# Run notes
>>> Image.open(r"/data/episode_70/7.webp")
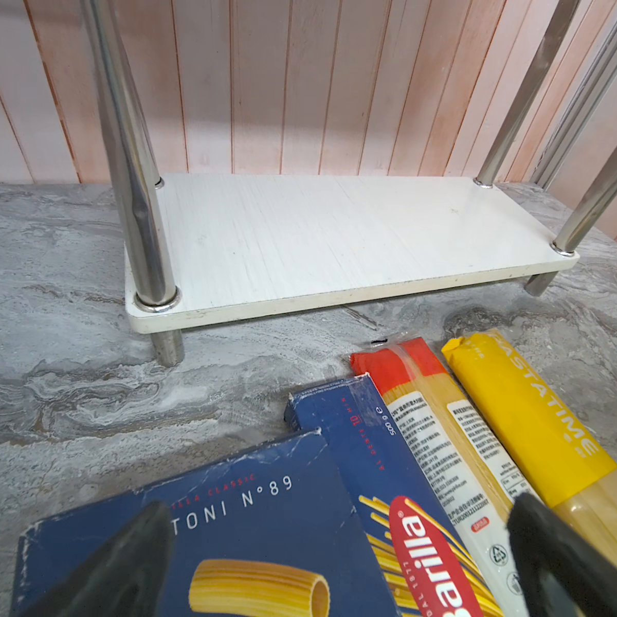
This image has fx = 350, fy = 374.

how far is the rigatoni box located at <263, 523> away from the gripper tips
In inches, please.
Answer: 3.7 inches
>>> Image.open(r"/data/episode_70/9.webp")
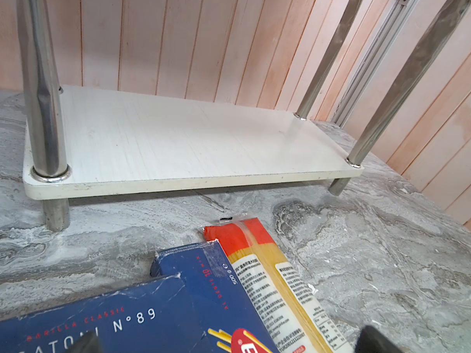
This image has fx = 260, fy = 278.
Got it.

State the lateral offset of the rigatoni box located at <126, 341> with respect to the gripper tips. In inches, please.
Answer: left 2.4 inches
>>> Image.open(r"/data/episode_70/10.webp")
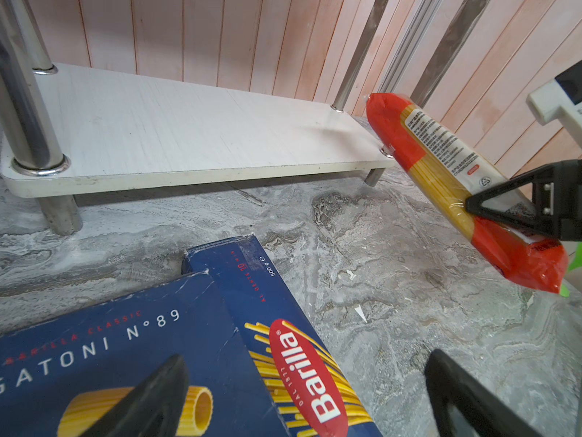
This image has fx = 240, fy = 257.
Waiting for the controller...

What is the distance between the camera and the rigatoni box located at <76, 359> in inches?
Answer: 4.6 inches
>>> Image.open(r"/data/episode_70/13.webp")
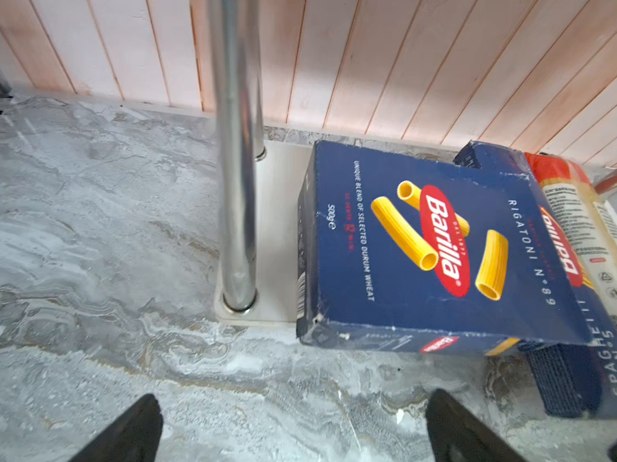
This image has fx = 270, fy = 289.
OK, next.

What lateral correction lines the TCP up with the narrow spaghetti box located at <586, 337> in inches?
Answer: right 8.0 inches
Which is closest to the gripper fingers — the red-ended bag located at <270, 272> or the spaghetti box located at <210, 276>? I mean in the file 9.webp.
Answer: the spaghetti box
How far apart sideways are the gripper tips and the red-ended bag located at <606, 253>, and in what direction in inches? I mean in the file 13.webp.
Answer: right 12.8 inches
